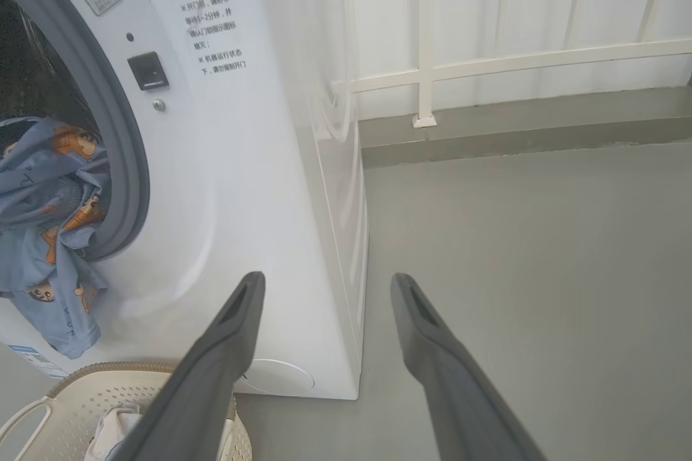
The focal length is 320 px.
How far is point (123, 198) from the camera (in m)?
0.29
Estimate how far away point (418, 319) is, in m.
0.09
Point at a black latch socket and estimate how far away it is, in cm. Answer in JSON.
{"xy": [148, 71], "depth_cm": 21.5}
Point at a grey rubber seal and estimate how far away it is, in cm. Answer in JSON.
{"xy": [129, 164], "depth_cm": 26.6}
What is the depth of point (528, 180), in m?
0.83
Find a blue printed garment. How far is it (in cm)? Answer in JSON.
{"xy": [36, 216], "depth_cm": 31.6}
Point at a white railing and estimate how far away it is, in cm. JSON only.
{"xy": [422, 60], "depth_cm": 93.4}
